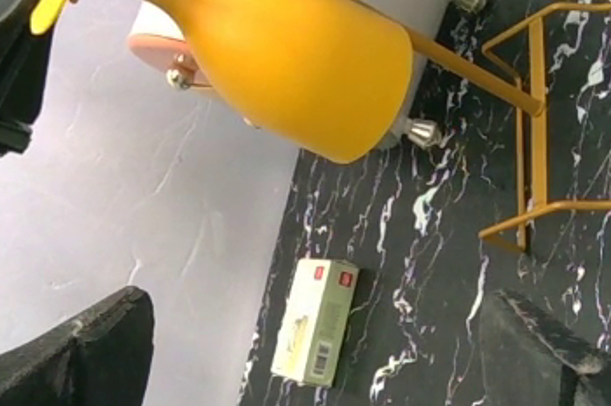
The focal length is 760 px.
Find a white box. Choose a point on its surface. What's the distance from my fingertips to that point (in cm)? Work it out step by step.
Where the fingertips would meet: at (312, 306), depth ≈ 14.9 cm
White box: at (316, 309), depth ≈ 67.6 cm
Ahead = object depth - fingertip depth = 67.6 - 14.9 = 52.7 cm
Right of the fingertips ≈ -2.4 cm
Down from the fingertips ≈ 6.5 cm
Straight-line distance = √(ahead² + right² + down²) = √(52.7² + (-2.4)² + 6.5²) = 53.2 cm
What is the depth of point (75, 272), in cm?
77.2
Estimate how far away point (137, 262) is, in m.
0.805
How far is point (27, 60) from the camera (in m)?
0.357
